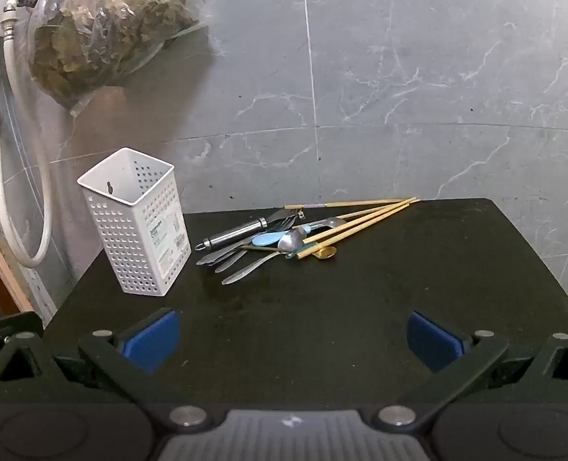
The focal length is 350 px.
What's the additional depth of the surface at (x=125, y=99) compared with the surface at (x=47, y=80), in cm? 16.7
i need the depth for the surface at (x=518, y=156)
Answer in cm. 53.6
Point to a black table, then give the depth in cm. (x=457, y=277), 42.4 cm
